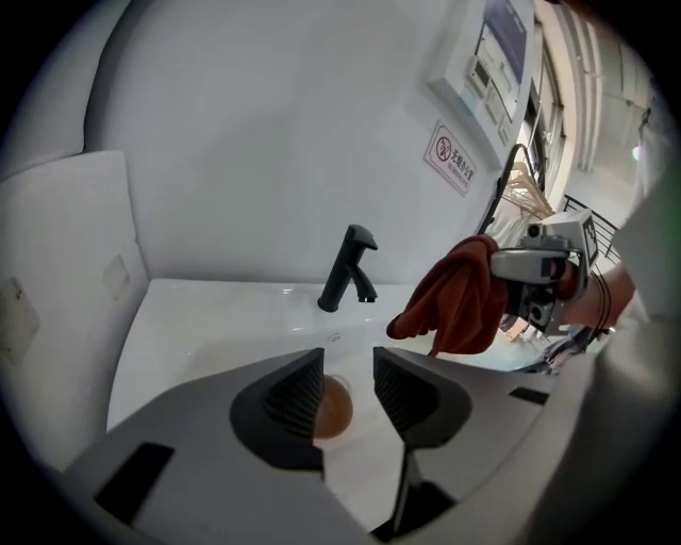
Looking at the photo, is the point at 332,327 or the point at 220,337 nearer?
the point at 220,337

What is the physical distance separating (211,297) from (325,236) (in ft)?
0.83

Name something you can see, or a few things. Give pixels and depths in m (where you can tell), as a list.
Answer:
- bowl (334,412)
- faucet (348,265): 0.267 m
- cloth (458,297): 0.133 m

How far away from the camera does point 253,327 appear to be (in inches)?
9.27

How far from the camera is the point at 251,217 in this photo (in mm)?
260

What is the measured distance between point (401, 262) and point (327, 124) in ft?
1.37

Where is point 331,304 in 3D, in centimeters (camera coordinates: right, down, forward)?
(-2.1, 6.7, 32.2)

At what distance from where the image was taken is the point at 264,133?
0.626 feet

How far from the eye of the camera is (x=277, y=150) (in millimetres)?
215

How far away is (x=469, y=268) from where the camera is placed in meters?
0.13

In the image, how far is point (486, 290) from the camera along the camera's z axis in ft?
0.41

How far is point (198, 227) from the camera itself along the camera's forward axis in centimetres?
22.3

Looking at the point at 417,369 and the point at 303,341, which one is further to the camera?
the point at 303,341

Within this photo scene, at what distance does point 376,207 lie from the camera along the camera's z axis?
353 millimetres

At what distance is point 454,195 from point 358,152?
367 mm

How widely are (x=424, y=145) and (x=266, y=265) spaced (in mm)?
459

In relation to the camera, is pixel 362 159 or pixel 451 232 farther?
pixel 451 232

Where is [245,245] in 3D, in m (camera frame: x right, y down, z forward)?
(-0.186, -0.052, 0.282)
